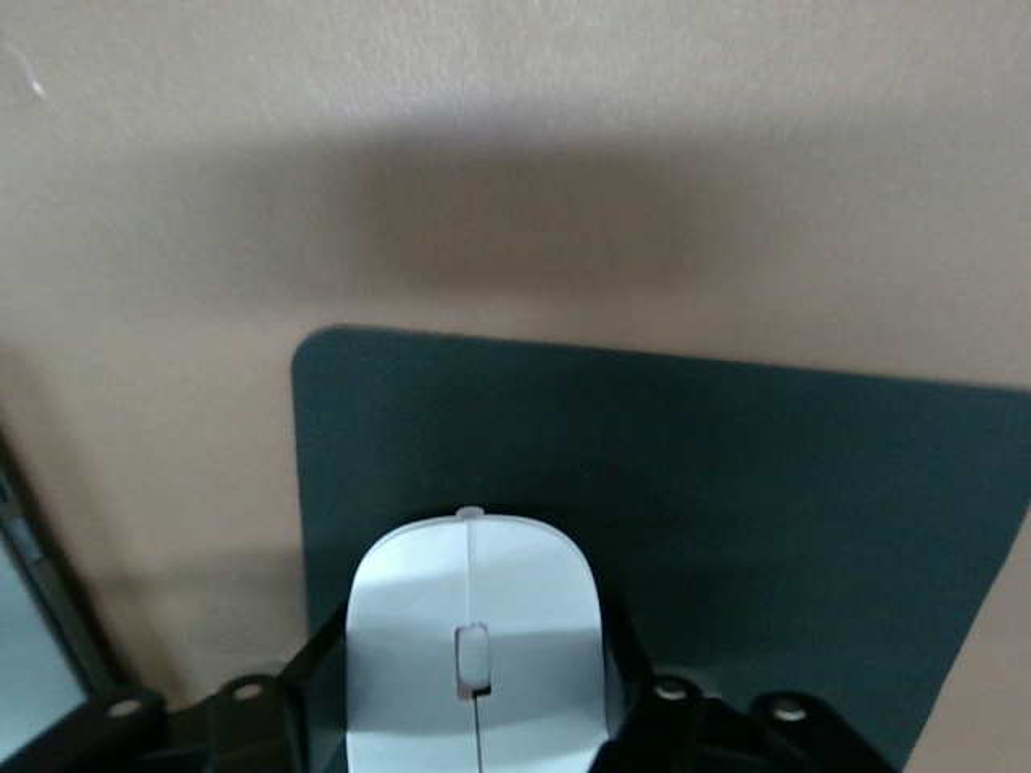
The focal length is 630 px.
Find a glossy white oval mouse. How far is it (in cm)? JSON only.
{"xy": [472, 661], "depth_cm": 13.1}
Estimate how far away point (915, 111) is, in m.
0.108
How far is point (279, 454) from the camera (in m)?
0.136
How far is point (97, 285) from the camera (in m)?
0.122
